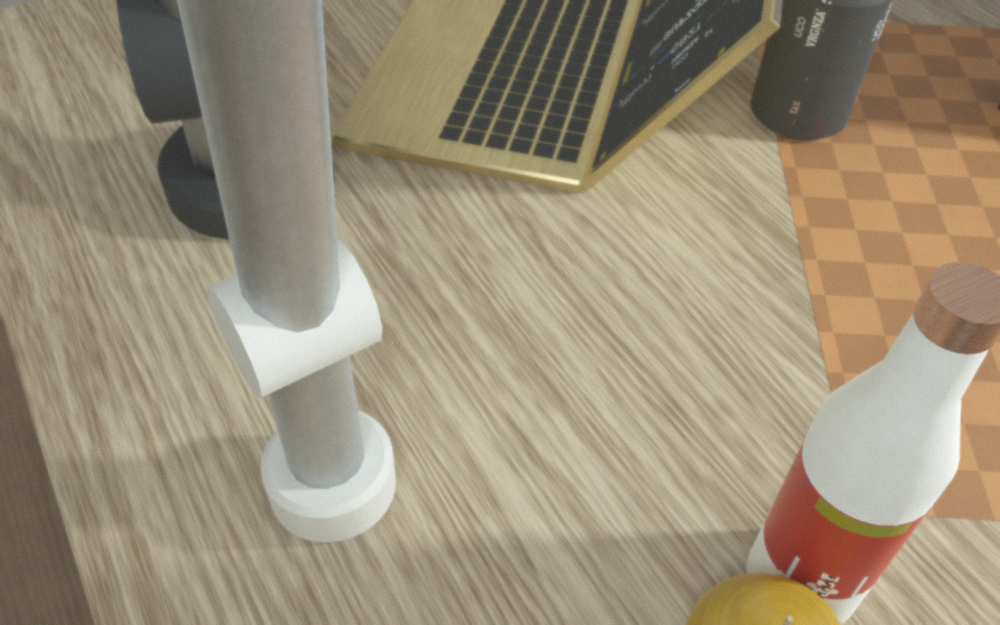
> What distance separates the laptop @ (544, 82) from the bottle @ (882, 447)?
19.3 inches.
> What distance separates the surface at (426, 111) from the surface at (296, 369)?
15.7 inches.
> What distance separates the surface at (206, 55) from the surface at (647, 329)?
15.8 inches.
